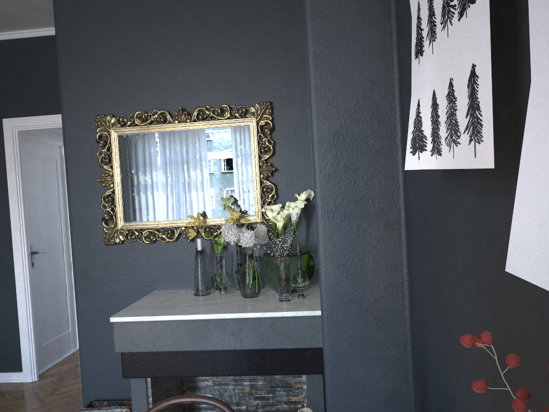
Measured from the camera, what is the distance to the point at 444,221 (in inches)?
43.0

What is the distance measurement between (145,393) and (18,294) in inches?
95.1

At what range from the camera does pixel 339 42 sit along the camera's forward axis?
1.59 m

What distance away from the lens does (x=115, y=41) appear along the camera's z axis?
279 cm

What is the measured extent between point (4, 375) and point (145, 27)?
129 inches

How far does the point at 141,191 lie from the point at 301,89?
1098mm

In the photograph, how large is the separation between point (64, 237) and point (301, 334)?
3.54 metres

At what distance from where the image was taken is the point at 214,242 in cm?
278

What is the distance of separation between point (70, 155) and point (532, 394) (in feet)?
9.07

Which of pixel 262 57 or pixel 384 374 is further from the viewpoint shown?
pixel 262 57

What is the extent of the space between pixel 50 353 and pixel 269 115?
3.35 meters

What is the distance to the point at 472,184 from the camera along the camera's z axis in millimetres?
877

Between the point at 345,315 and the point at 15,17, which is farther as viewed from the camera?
the point at 15,17

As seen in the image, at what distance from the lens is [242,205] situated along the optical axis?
274 centimetres

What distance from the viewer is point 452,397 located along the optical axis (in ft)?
3.63

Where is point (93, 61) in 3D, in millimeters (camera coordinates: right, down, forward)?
(-1072, -898, 2808)

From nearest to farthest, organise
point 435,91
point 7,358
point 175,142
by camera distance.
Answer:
1. point 435,91
2. point 175,142
3. point 7,358

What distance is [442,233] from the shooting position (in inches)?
44.0

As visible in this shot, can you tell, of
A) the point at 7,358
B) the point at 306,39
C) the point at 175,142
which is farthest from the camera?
the point at 7,358

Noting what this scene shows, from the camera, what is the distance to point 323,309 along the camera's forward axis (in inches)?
64.4

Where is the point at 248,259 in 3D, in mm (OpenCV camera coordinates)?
(-135, 237, 2462)

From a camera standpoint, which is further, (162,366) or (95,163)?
(95,163)

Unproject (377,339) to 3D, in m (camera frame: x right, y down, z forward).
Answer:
(0.35, 0.43, 1.62)
